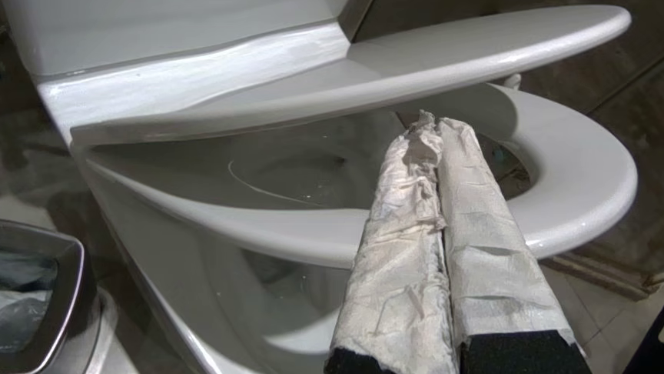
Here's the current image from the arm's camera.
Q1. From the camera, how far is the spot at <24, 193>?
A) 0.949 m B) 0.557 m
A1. A

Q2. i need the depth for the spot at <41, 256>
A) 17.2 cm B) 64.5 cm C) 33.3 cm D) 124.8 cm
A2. B

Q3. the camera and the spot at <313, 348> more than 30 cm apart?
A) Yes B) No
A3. A

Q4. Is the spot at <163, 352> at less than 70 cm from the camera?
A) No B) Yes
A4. A

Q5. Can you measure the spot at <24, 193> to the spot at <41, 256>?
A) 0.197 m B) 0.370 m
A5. B

